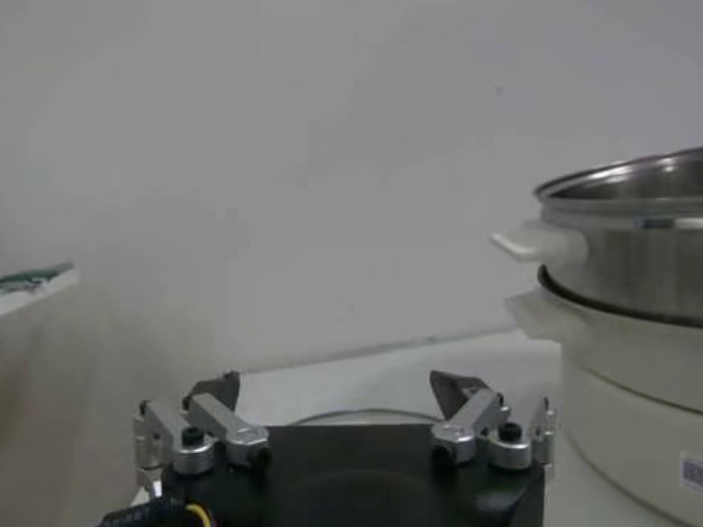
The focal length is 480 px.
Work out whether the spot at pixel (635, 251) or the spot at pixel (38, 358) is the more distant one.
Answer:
the spot at pixel (38, 358)
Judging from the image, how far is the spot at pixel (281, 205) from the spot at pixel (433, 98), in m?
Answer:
0.246 m
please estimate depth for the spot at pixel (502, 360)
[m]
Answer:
0.610 m
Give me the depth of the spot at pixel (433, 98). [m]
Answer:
0.640 m
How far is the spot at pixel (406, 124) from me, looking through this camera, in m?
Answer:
0.648 m
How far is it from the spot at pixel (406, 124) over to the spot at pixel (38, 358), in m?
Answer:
0.671 m
